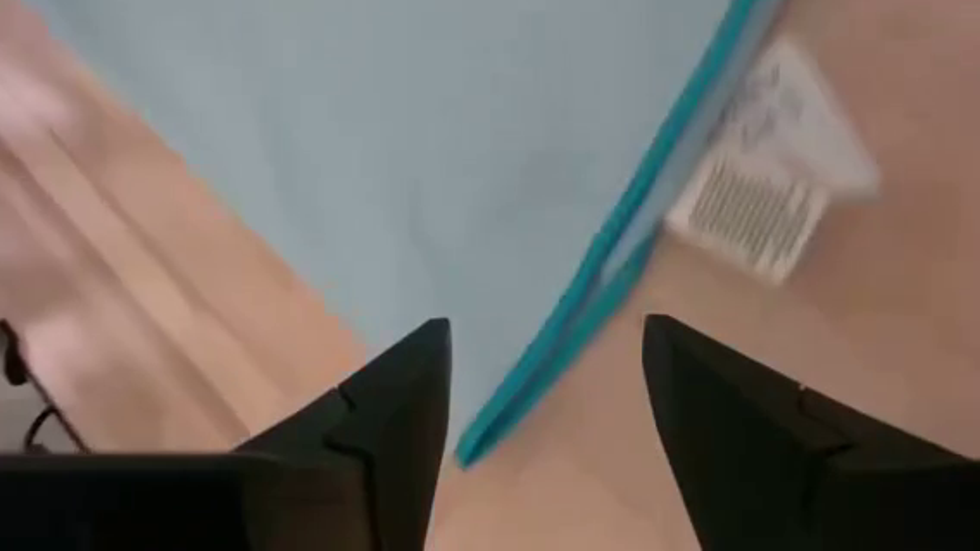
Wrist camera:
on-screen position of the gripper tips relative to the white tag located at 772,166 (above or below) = Below.
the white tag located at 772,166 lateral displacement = 6.2 cm to the right.
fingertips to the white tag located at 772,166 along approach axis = 4.7 cm.
